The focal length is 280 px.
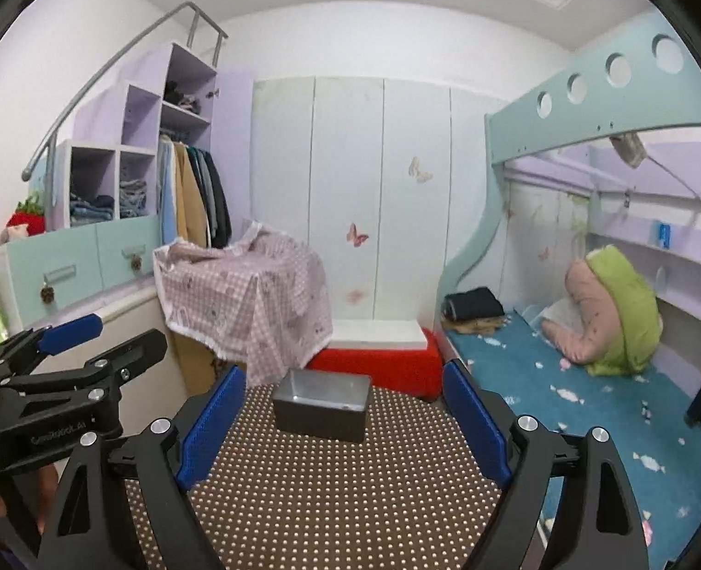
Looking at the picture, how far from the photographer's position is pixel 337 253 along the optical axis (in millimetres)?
1619

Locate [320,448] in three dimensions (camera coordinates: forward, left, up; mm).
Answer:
(371, 42, -241)

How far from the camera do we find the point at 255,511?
0.250 meters

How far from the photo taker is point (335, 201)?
5.059 feet

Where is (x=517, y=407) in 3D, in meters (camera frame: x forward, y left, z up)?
(0.806, -0.589, -0.420)

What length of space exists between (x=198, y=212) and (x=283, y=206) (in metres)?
0.513

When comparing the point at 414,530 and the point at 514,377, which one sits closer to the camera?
the point at 414,530

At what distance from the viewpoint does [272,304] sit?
975 millimetres

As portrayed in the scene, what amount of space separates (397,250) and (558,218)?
3.733 feet

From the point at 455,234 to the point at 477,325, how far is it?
1.757 feet

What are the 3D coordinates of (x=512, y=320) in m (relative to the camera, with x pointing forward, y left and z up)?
(1.525, -0.989, -0.206)

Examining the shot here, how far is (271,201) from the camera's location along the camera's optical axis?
1.544m

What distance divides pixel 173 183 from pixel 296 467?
3.882ft

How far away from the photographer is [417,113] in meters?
1.387

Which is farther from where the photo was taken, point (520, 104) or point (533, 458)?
point (520, 104)

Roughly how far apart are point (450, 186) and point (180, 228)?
4.601ft

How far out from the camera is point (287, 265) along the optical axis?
3.790ft

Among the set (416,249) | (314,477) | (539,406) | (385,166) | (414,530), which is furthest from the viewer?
(416,249)

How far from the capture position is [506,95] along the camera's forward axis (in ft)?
4.316

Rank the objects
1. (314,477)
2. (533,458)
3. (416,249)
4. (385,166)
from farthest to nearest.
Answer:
(416,249)
(385,166)
(314,477)
(533,458)

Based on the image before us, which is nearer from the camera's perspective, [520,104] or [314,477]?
[314,477]

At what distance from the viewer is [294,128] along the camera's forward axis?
4.700ft

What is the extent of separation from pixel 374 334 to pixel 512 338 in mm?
757
